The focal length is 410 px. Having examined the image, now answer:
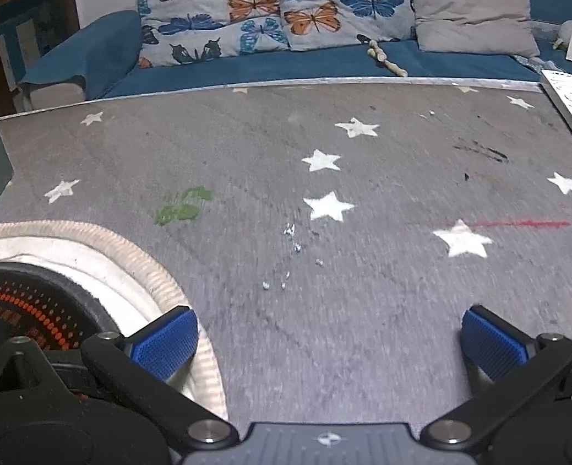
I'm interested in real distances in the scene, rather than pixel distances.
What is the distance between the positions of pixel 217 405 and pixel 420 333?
0.08m

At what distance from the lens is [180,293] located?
0.18 metres

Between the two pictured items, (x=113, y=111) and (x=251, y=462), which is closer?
(x=251, y=462)

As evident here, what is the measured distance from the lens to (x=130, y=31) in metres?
1.36

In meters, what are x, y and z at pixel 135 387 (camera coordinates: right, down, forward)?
(-0.028, 0.029, 0.069)

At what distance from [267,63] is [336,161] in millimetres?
1218

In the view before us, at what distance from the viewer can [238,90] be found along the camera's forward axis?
0.35m

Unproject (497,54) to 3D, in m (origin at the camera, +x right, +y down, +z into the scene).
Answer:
(0.863, -0.734, 1.420)

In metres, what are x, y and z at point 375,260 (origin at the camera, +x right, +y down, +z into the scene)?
(0.041, 0.013, 0.185)

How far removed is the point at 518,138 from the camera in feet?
0.87

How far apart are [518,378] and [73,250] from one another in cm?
21.6

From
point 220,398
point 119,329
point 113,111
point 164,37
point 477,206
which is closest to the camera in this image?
point 220,398

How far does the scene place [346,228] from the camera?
203mm

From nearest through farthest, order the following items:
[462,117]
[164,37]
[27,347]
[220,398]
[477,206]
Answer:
1. [27,347]
2. [220,398]
3. [477,206]
4. [462,117]
5. [164,37]

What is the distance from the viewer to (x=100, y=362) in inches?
3.03

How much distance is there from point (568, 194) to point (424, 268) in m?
0.12

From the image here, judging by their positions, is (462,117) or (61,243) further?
(462,117)

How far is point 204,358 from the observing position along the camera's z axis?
0.501ft

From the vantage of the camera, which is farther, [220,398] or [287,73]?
[287,73]

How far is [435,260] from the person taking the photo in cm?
18.2

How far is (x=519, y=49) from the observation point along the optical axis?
1412 mm

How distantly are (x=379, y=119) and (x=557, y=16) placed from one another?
2.00 metres

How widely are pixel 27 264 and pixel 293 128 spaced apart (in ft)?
0.65
